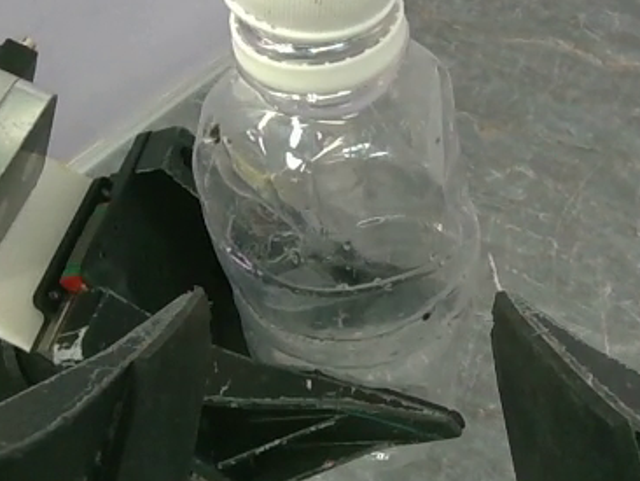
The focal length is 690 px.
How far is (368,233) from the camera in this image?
137mm

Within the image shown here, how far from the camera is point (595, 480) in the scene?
8.5cm

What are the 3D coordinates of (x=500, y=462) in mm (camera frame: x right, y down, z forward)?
(132, 161, 494)

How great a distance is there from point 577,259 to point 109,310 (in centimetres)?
47.2

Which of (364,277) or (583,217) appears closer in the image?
(364,277)

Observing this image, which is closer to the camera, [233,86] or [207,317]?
[233,86]

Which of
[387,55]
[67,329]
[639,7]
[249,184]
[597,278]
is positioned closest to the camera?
[387,55]

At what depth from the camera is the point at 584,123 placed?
645mm

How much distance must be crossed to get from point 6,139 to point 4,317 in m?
0.051

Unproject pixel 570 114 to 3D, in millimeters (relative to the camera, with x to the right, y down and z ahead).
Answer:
(246, -123, 652)

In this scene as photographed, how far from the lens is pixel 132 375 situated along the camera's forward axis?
0.102m

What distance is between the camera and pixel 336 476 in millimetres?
505

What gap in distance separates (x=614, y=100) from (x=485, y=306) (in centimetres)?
26.6

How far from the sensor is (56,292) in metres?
0.198

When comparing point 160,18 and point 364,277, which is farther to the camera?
point 160,18

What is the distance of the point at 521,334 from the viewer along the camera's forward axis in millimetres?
121

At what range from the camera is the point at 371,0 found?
0.100 m

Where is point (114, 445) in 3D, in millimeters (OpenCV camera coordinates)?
(-27, 27, 94)

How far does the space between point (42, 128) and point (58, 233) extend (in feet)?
0.127

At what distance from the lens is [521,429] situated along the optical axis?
123mm

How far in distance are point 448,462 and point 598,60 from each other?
1.444 ft

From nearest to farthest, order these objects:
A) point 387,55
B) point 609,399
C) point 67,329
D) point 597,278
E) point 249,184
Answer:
point 609,399
point 387,55
point 249,184
point 67,329
point 597,278

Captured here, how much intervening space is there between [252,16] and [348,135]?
0.097 feet
